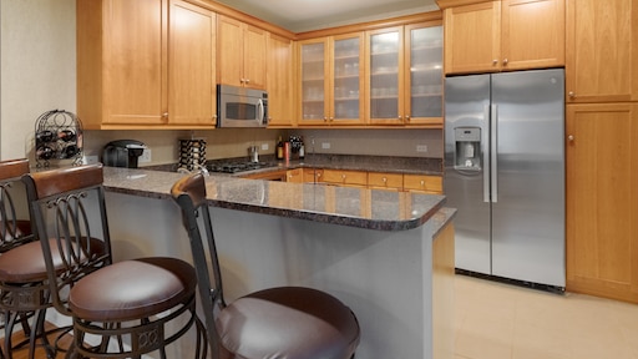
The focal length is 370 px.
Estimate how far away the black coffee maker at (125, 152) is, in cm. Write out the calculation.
Opposite edges: (101, 150), (143, 154)
Real size: about 32.8 cm
Size in pixels = sqrt((143 - 101)^2 + (154 - 150)^2) = 42 px
Distance from the camera = focal length * real size / size in pixels = 370 * 32.8 / 42 = 289.0 cm
